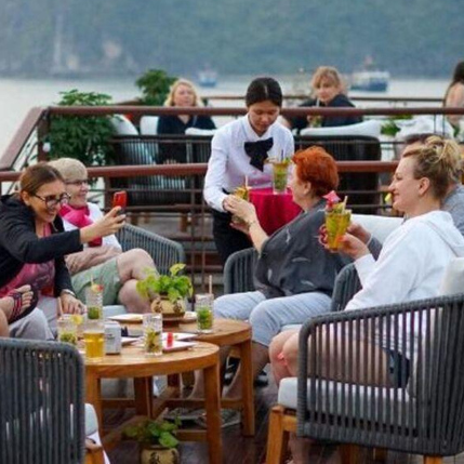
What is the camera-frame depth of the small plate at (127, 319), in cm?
879.5
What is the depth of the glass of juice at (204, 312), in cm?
849.8
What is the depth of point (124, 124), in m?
17.88
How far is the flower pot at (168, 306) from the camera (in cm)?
861.2
